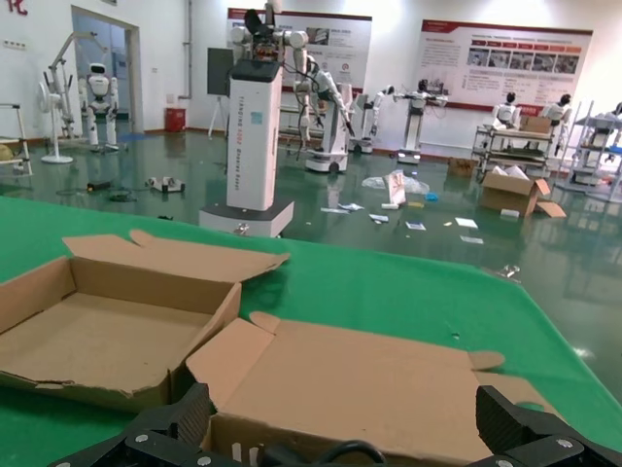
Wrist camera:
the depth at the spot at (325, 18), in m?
It's roughly 6.254 m from the lens.
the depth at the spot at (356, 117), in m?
It's roughly 6.487 m from the lens.
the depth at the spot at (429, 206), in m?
It's roughly 4.193 m from the lens.
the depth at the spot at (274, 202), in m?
It's roughly 2.953 m from the lens.
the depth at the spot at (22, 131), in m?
It's roughly 4.438 m from the lens.
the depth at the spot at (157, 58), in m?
It's roughly 6.405 m from the lens.
